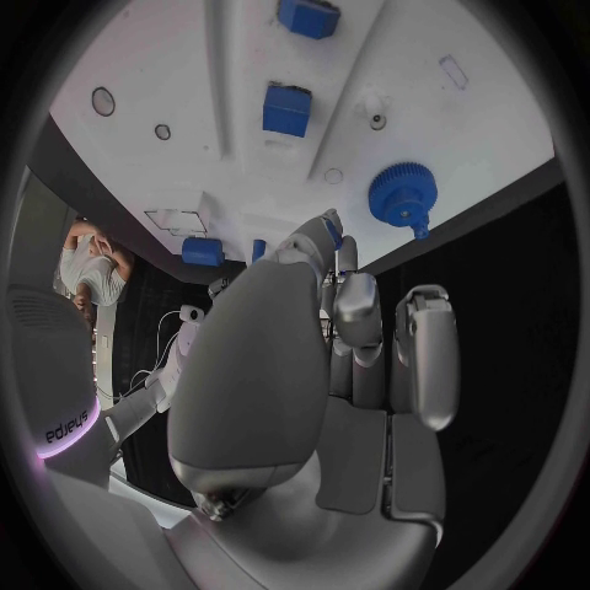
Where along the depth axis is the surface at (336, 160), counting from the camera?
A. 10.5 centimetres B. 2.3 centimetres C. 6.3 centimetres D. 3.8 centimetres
A. 10.5 centimetres
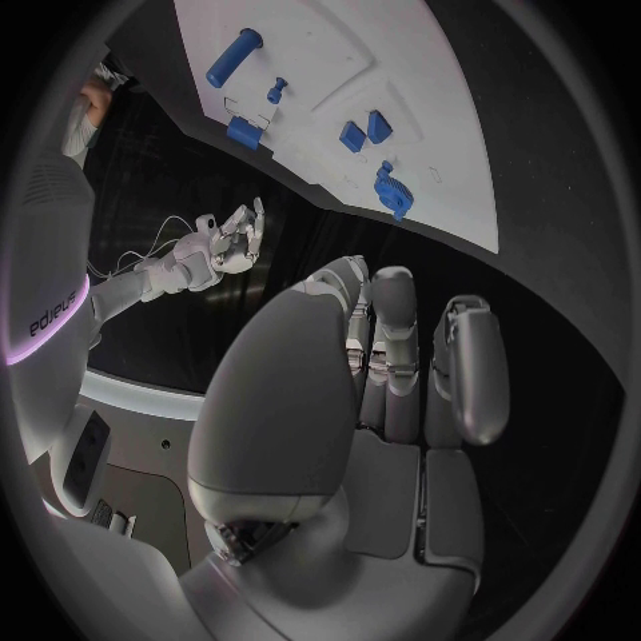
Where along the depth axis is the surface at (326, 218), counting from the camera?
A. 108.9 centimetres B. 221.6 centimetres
A. 108.9 centimetres
